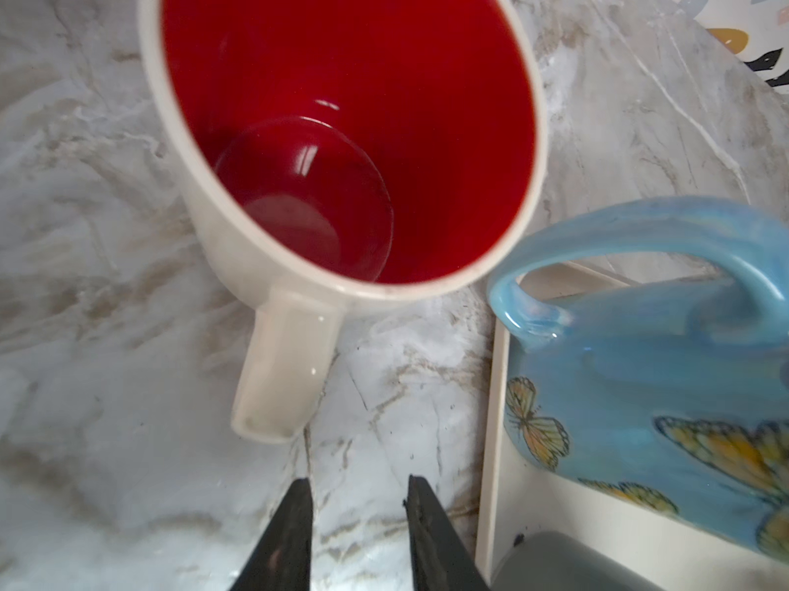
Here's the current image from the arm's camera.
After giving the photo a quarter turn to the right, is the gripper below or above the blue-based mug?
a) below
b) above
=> b)
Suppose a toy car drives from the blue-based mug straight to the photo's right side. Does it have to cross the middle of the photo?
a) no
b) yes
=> a)
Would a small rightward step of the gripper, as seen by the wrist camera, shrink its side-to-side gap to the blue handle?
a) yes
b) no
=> a)
